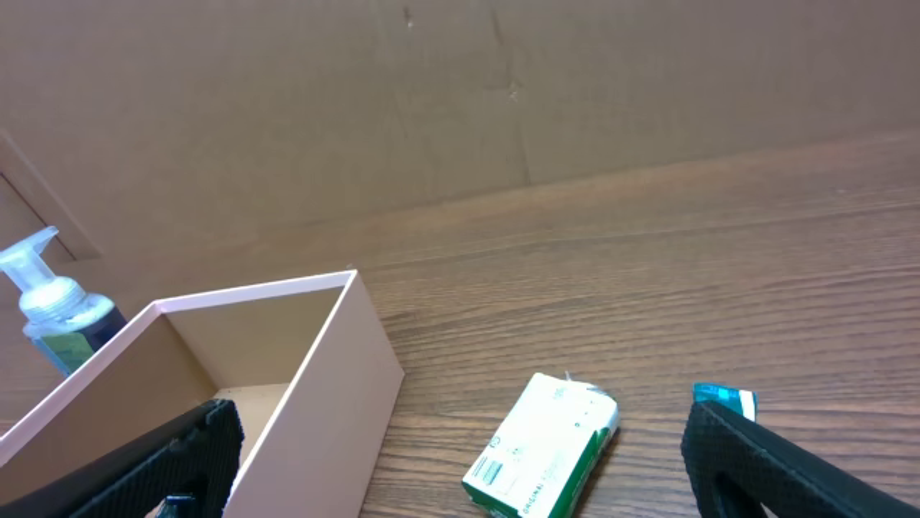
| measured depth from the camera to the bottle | 40 centimetres. |
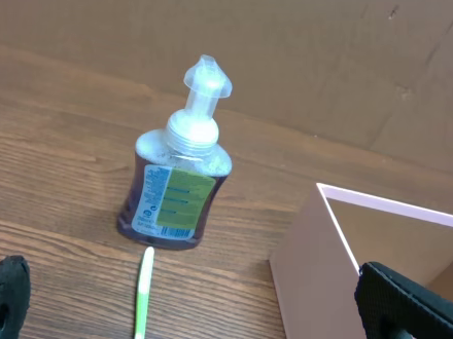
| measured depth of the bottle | 26 centimetres. |
